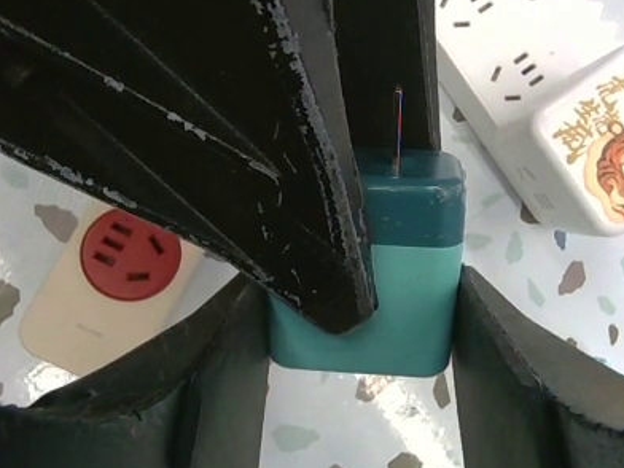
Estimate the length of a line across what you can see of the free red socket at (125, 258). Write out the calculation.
True size ≈ 3.6 cm
Edges: (82, 239), (172, 279)
Apparent size = √((172 − 82)² + (279 − 239)²) = 98 px
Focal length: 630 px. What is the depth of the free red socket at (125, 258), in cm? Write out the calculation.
Depth = focal length × true size ÷ apparent size = 630 × 3.6 ÷ 98 = 23.1 cm
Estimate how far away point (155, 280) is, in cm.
23.9
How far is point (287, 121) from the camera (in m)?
0.095
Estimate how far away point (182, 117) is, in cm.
9.9
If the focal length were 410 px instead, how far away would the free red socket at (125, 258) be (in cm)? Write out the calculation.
Depth = focal length × true size ÷ apparent size = 410 × 3.6 ÷ 98 = 15.1 cm
